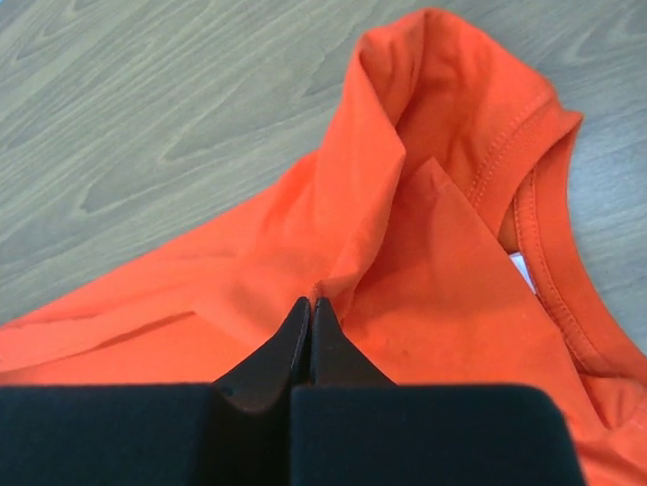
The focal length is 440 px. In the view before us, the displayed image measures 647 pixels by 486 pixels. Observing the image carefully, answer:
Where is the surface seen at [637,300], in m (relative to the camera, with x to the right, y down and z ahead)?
(0.165, 0.030, 0.226)

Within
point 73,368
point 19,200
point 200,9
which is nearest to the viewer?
point 200,9

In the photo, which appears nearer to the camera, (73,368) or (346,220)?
(346,220)

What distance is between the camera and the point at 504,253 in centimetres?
23.9

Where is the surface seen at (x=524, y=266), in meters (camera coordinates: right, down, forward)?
(0.109, 0.013, 0.236)

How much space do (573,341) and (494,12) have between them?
190mm

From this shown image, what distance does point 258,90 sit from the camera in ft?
1.06

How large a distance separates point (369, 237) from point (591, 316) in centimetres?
13.0

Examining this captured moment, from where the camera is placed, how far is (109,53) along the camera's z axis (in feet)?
1.27

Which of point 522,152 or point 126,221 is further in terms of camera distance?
point 126,221

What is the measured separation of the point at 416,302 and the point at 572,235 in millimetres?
92

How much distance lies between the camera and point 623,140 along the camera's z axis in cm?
22.8

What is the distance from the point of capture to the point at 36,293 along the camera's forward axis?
0.44 meters

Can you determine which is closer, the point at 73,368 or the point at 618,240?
the point at 618,240

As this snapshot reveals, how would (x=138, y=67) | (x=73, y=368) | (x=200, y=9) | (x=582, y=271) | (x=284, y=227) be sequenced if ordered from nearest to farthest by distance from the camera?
(x=582, y=271) → (x=284, y=227) → (x=200, y=9) → (x=138, y=67) → (x=73, y=368)

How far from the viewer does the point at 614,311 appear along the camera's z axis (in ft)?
0.76

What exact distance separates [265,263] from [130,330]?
158 mm

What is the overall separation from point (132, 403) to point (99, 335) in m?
0.38

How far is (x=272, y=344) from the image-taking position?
0.338ft

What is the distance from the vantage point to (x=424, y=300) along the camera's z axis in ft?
0.85

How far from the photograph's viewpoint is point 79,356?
394 millimetres

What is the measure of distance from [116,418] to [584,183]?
10.25 inches

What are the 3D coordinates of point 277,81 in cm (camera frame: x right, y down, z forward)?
(-3.2, -11.4, 31.5)
